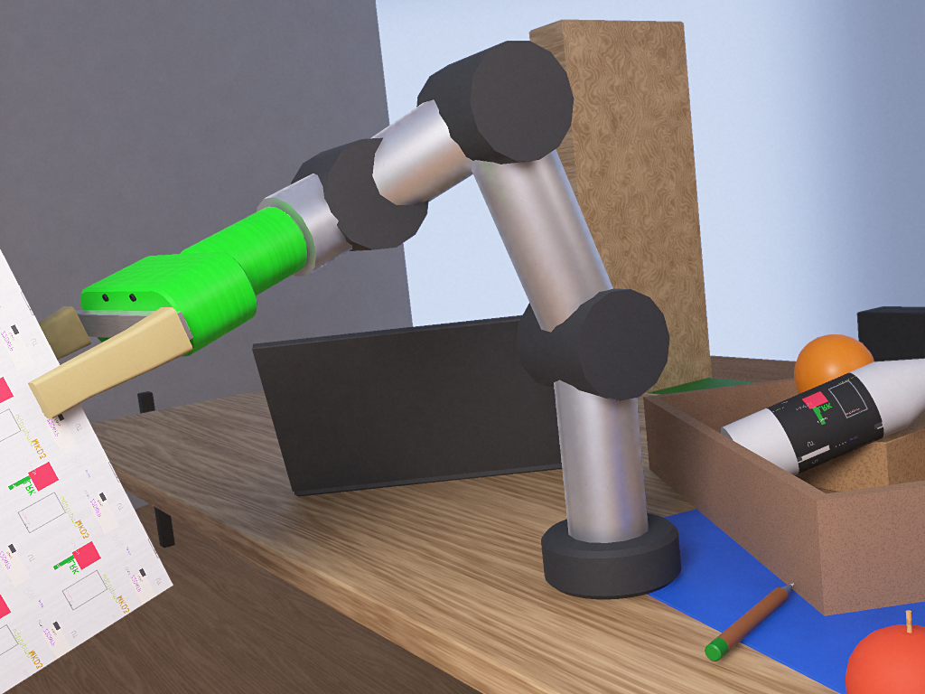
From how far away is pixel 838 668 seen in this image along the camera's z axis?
0.579m

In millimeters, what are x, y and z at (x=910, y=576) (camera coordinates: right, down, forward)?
(283, 146, 653)

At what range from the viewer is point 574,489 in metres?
0.735

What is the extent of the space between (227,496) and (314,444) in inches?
5.83

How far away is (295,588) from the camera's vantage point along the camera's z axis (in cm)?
322.4

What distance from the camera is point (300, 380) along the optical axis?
1.001 m

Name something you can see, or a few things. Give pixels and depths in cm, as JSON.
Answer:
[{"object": "laptop", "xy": [406, 407], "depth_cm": 102.9}]

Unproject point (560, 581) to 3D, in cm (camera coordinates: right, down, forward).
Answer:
(6.9, 16.6, 73.0)

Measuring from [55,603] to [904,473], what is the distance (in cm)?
66.7

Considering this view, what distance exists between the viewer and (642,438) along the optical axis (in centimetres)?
119.1

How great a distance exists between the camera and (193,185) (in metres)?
4.792

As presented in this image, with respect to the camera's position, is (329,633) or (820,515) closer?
(820,515)

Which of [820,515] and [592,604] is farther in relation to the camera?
[592,604]

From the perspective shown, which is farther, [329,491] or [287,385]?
[329,491]

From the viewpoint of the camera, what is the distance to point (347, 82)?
228.98 inches

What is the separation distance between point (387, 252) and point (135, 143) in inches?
75.01

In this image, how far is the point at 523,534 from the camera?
0.886 meters

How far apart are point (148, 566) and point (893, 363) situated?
0.607 meters
